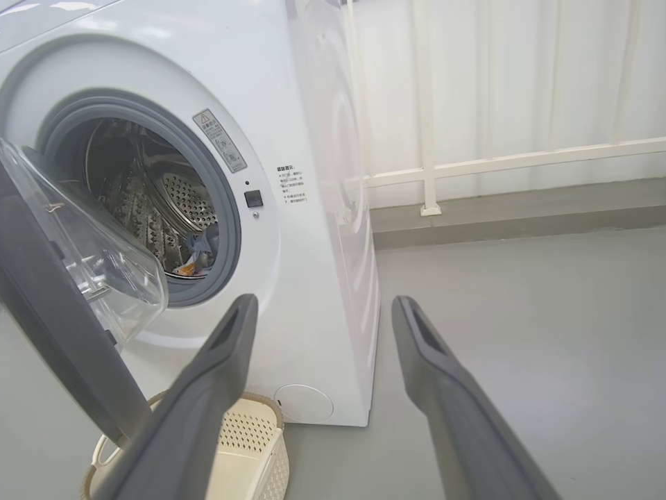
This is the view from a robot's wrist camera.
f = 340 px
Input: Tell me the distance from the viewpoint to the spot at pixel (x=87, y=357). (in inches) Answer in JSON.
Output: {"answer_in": 9.1}
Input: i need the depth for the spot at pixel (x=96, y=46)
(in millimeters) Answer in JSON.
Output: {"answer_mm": 371}
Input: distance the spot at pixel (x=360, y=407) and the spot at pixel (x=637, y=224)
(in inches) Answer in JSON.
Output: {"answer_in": 40.2}
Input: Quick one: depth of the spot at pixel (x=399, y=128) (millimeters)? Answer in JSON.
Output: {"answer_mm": 1140}
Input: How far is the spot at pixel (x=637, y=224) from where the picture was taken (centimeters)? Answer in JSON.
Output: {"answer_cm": 101.3}
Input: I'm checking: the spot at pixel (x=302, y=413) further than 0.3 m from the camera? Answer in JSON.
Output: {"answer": true}
